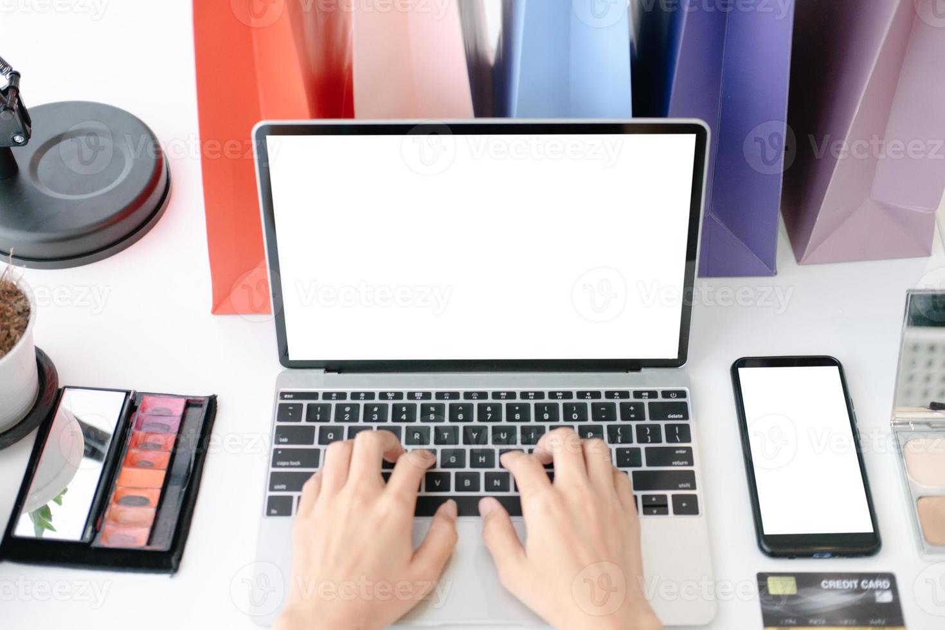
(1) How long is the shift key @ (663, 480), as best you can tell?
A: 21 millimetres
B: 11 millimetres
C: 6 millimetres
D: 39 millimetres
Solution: D: 39 millimetres
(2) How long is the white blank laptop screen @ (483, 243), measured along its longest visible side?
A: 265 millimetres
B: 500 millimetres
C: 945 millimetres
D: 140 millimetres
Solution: A: 265 millimetres
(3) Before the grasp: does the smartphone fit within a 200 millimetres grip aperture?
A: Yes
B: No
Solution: A: Yes
